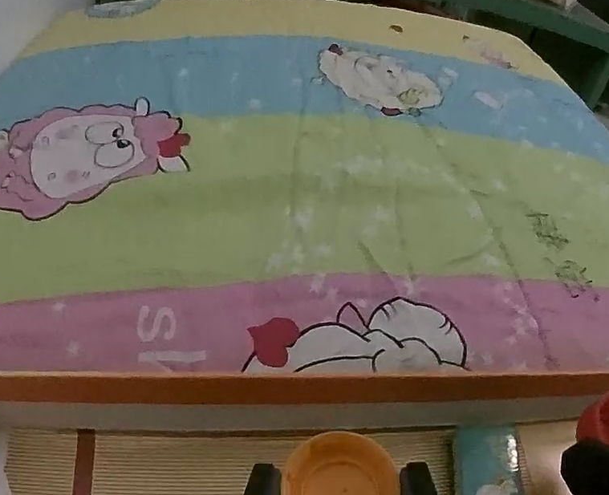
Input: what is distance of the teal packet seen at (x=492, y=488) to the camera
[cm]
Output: approx. 12.7 centimetres
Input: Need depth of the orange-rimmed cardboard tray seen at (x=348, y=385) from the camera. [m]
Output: approx. 0.131 metres
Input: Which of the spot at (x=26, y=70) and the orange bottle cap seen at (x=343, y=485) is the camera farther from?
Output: the spot at (x=26, y=70)
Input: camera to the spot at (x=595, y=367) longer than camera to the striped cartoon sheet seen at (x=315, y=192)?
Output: no
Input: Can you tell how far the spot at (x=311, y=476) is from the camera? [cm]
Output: approx. 11.6 centimetres
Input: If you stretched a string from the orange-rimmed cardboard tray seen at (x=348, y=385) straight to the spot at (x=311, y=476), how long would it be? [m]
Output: approx. 0.027 metres
